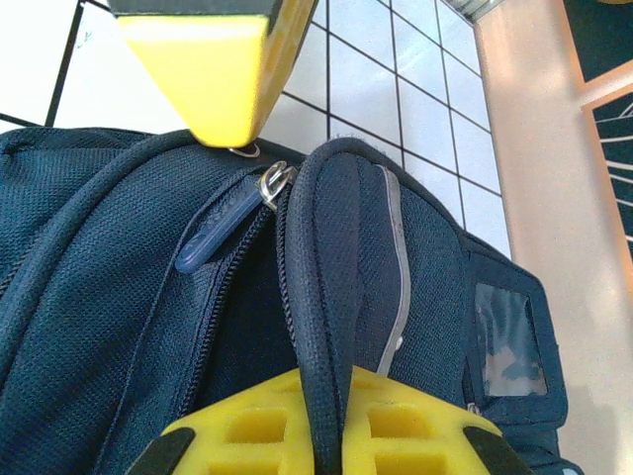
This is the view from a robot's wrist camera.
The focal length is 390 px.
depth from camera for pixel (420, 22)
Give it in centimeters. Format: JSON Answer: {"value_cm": 52.1}
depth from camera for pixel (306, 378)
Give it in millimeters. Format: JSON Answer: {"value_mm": 64}
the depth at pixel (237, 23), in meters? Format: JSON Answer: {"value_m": 0.082}
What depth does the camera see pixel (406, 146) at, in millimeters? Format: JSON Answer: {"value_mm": 422}
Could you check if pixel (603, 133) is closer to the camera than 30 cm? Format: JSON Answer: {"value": false}
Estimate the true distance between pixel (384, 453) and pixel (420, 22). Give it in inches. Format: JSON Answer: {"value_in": 22.9}
